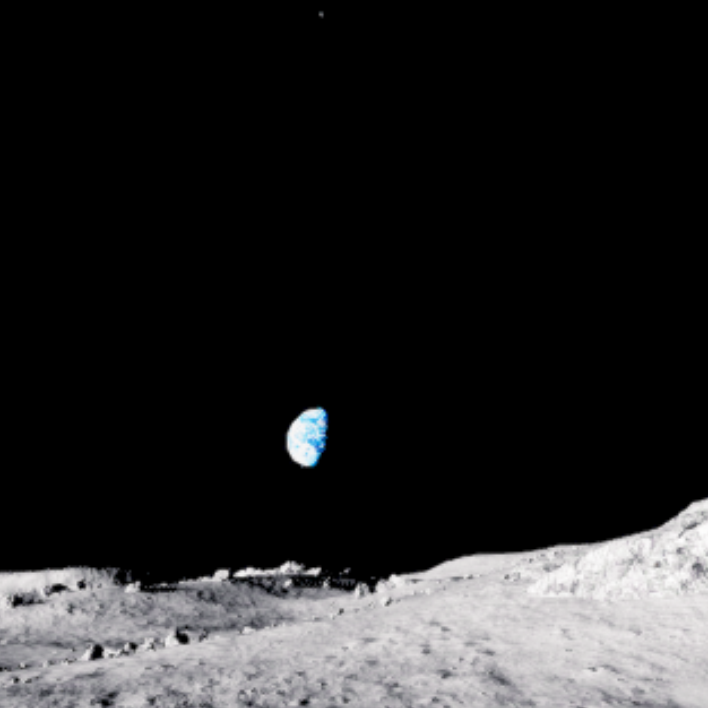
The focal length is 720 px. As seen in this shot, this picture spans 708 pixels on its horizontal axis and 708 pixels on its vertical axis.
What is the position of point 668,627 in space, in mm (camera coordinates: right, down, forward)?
(10322, 9130, 21768)

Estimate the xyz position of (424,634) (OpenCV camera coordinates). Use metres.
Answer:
(3.04, 12.28, 29.10)

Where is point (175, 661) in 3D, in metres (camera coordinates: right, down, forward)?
(-8.88, 15.75, 34.60)

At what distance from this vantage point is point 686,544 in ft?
83.4

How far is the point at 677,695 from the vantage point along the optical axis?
1562 cm

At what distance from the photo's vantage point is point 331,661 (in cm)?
2674

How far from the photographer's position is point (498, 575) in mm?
40688

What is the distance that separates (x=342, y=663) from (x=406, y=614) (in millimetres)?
10434

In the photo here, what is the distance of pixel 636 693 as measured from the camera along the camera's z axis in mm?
16250

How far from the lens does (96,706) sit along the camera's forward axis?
23.1 meters

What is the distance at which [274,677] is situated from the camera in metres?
25.0

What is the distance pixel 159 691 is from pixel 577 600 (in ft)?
55.8

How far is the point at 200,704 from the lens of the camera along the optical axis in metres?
21.5

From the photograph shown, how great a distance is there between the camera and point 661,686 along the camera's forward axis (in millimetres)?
16435
